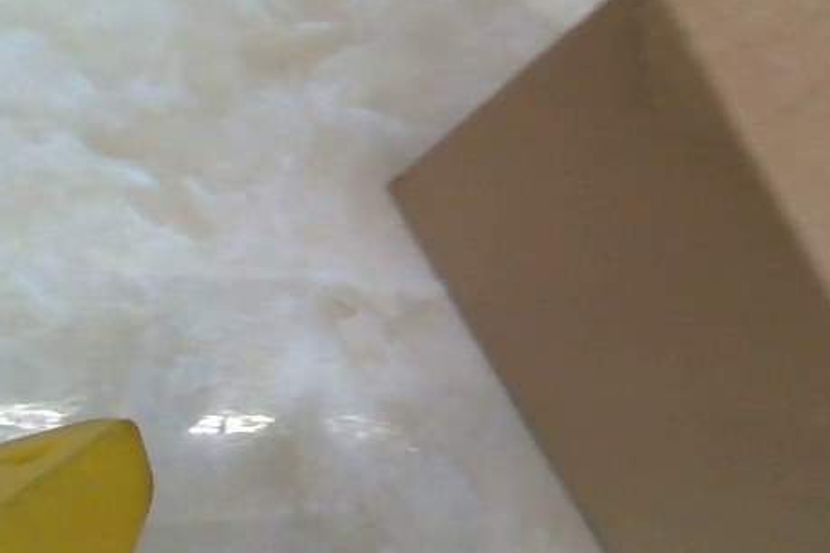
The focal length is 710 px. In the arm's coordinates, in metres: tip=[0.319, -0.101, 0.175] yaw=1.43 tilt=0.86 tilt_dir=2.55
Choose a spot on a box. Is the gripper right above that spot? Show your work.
Box: pixel (762, 223)
Where the gripper would land: (276, 432)
Error right in the image ≈ 0.060 m
Error up in the image ≈ 0.041 m
Image right, in the arm's axes = (cos(yaw), sin(yaw)) = (cos(1.43), sin(1.43)) = (0.140, 0.990)
Image up, in the arm's axes = (-sin(yaw), cos(yaw)) = (-0.990, 0.140)
Move = error right * image right + error up * image up = 0.060 * (0.140, 0.990) + 0.041 * (-0.990, 0.140) = (-0.032, 0.065) m
Goal = tip + move = (0.319, -0.101) + (-0.032, 0.065) = (0.287, -0.036) m
Distance to move = sqrt((-0.032)^2 + 0.065^2) = 0.072 m
Lined up (within 0.02 m)? 0.072 >= 0.02, so no
